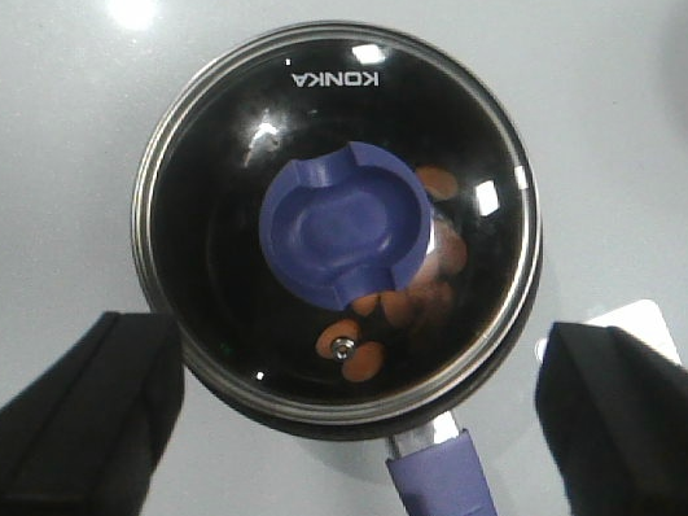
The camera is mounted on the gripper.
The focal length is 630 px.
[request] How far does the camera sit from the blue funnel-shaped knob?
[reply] 9.1 in
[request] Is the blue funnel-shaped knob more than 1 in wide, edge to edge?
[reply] yes
